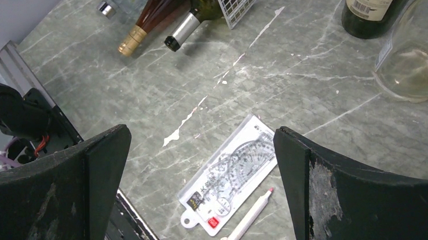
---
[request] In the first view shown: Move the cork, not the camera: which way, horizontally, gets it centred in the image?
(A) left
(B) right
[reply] (B)
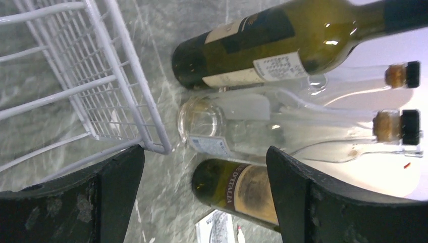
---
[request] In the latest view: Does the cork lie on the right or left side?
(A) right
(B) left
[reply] (A)
